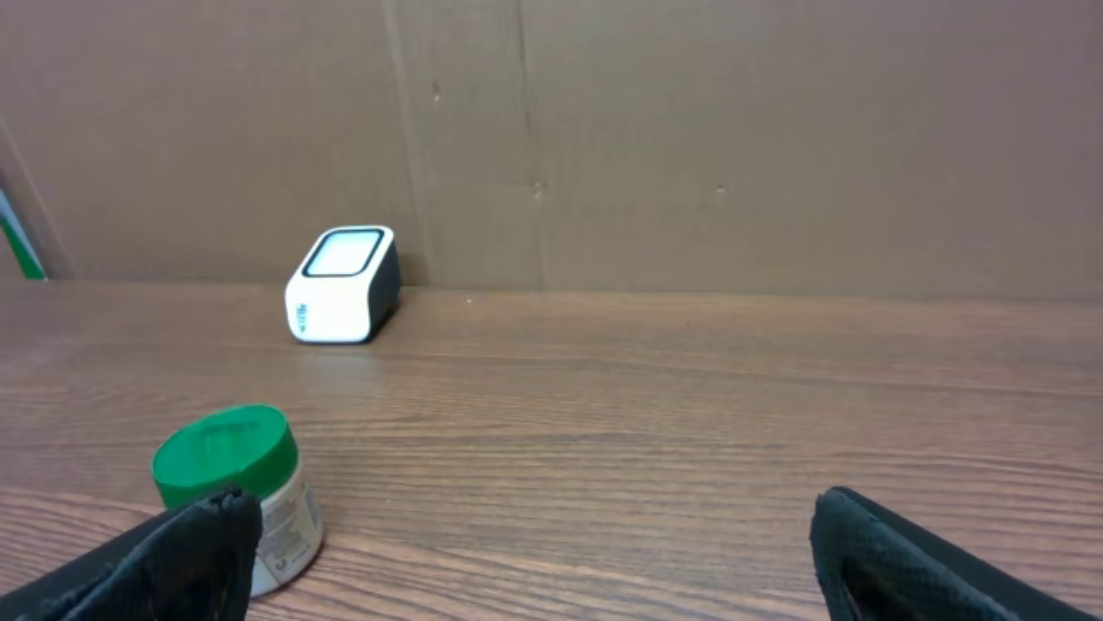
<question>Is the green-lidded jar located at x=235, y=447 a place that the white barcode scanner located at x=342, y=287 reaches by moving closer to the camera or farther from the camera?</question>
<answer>closer</answer>
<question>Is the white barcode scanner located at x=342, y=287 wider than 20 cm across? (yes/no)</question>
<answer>no</answer>
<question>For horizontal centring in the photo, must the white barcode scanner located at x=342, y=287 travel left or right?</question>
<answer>right</answer>
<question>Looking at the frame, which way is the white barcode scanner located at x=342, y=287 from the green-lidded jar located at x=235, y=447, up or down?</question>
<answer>up</answer>
